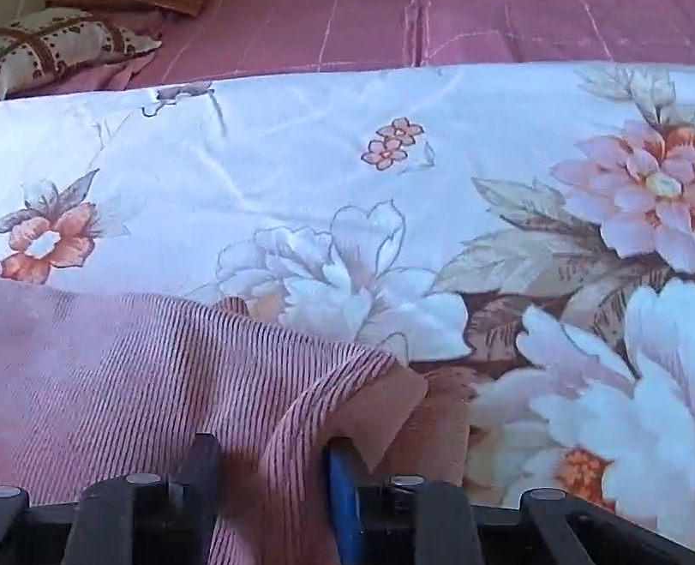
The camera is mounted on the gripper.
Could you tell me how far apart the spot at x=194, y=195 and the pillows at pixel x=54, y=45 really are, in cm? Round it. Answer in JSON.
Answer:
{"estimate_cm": 99}
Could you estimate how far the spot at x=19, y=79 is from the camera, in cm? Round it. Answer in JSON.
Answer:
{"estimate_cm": 99}
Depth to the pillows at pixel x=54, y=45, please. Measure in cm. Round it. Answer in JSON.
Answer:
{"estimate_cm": 105}
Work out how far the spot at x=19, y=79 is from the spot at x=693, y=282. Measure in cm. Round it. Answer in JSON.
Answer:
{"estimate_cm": 111}
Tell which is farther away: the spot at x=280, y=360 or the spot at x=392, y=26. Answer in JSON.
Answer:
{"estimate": "spot at x=392, y=26"}
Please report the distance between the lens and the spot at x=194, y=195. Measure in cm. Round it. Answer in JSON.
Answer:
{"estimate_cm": 29}
